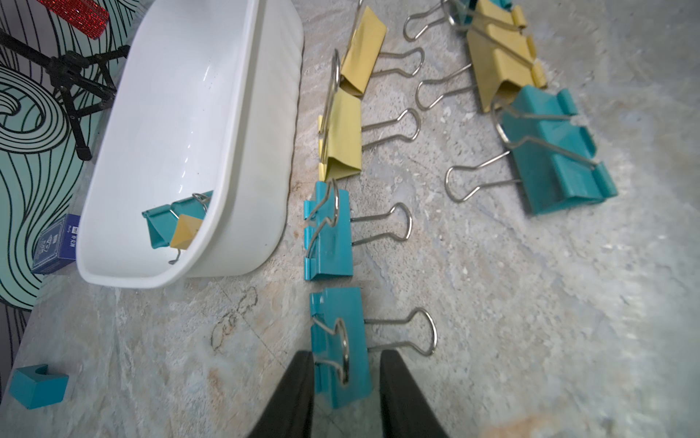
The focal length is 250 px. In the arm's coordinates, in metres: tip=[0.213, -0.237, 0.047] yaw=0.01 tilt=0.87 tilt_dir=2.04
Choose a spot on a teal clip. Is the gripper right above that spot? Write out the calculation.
Teal clip: pixel (337, 314)
Going straight down, the gripper lands at: (371, 350)
Offset right in the picture ~ -0.015 m
Offset up in the picture ~ 0.016 m
Picture right, in the arm's axes = (cos(yaw), sin(yaw)) = (cos(0.01), sin(0.01)) = (1.000, 0.010)
Picture up, in the arm's axes = (-sin(yaw), cos(yaw)) = (-0.010, 1.000)
Move = offset right * picture right + offset up * picture up = -0.015 * (1.000, 0.010) + 0.016 * (-0.010, 1.000) = (-0.015, 0.016) m
Goal = tip + move = (0.213, -0.237) + (-0.015, 0.016) = (0.198, -0.221) m
Length of the move = sqrt((-0.015)**2 + 0.016**2) = 0.022 m
Lined up (within 0.02 m)? 0.022 >= 0.02, so no
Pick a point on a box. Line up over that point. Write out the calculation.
Box: pixel (261, 152)
Going straight down, the gripper lands at: (371, 350)
Offset right in the picture ~ -0.057 m
Offset up in the picture ~ 0.104 m
Picture right, in the arm's axes = (cos(yaw), sin(yaw)) = (cos(0.01), sin(0.01)) = (1.000, 0.010)
Picture up, in the arm's axes = (-sin(yaw), cos(yaw)) = (-0.010, 1.000)
Move = offset right * picture right + offset up * picture up = -0.057 * (1.000, 0.010) + 0.104 * (-0.010, 1.000) = (-0.058, 0.103) m
Goal = tip + move = (0.213, -0.237) + (-0.058, 0.103) = (0.155, -0.134) m
Length of the move = sqrt((-0.058)**2 + 0.103**2) = 0.118 m
Lined up before the move (within 0.02 m)? 0.118 >= 0.02, so no
